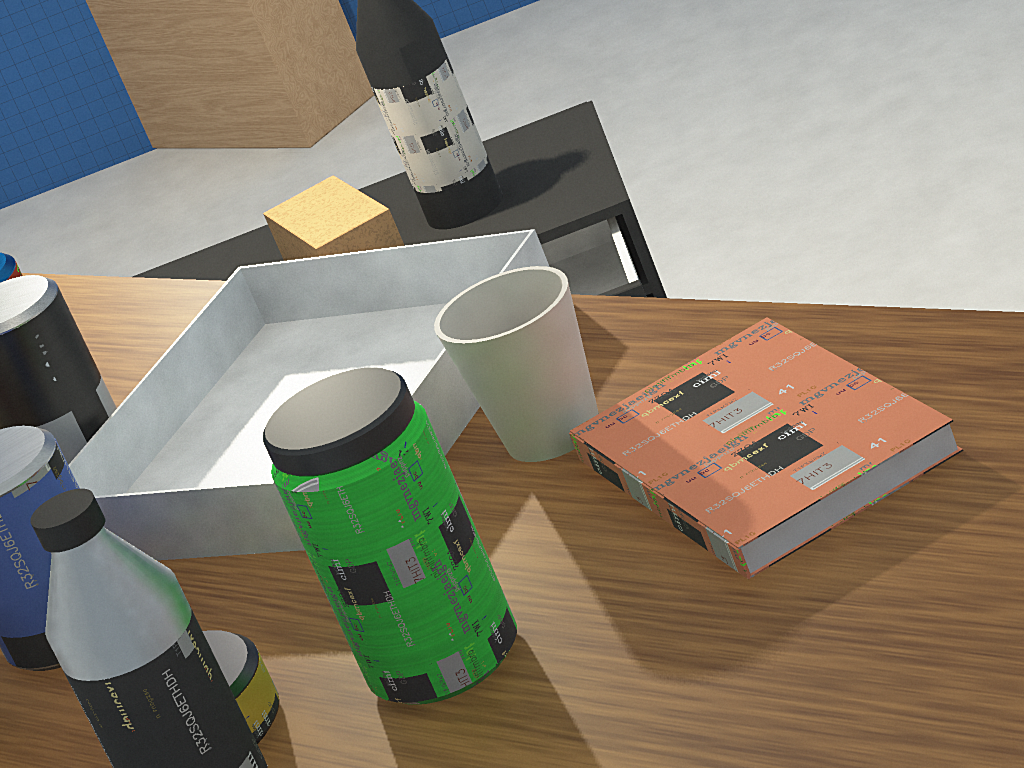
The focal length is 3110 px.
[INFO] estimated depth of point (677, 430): 5 feet.
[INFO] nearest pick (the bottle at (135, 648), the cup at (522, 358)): The bottle.
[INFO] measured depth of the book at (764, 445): 5 feet.
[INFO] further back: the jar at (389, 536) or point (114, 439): Point (114, 439).
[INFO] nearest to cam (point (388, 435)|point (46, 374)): Point (388, 435).
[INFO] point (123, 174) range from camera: 15 feet.
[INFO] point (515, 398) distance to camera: 5 feet.
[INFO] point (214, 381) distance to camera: 6 feet.
